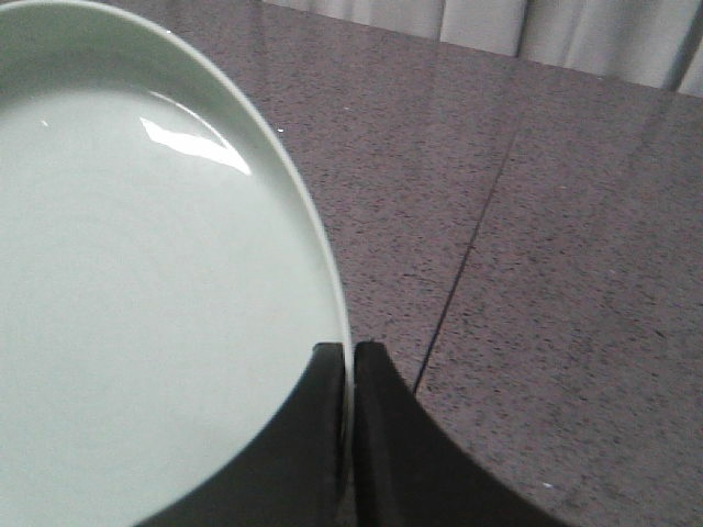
Where along the depth axis is pixel [519, 477], counting from the camera (cm)? A rough figure will do.
Answer: Approx. 26 cm
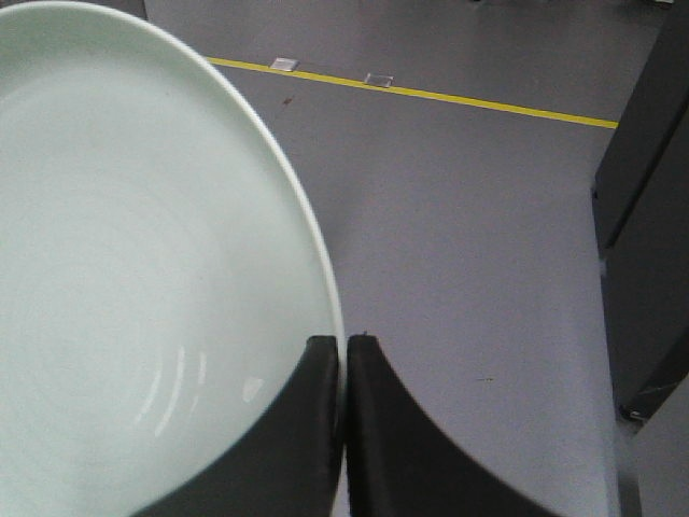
Where along the depth axis is pixel [365, 282], counting from the camera (cm)? A rough figure will do.
Answer: Approx. 146 cm
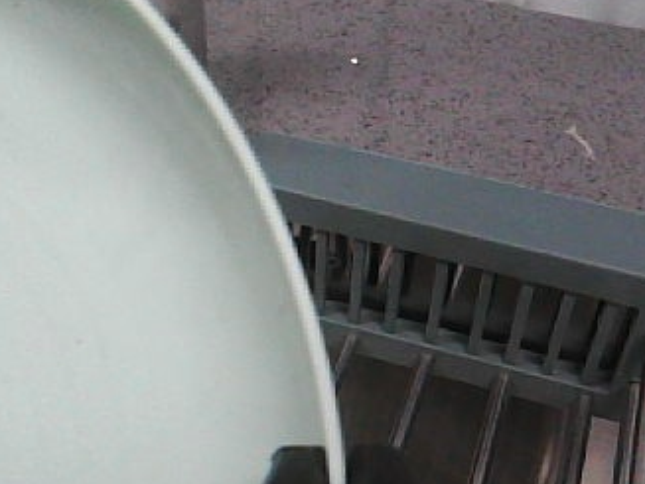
Where along the depth axis is pixel [16, 301], counting from the camera (cm)? A rough figure will do.
Answer: Approx. 15 cm
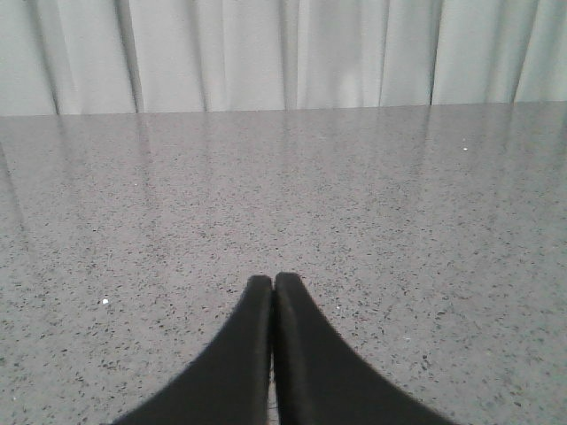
Where along the depth axis is pixel [115, 316], counting from the camera (cm)? A rough figure will do.
Answer: Approx. 27 cm
